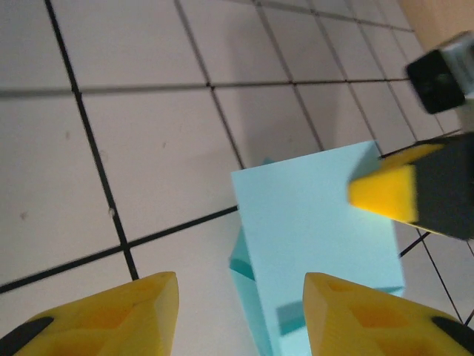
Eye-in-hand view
Input: Fingertips: closer than 6 inches to the paper at pixel (x=301, y=225)?
Output: Yes
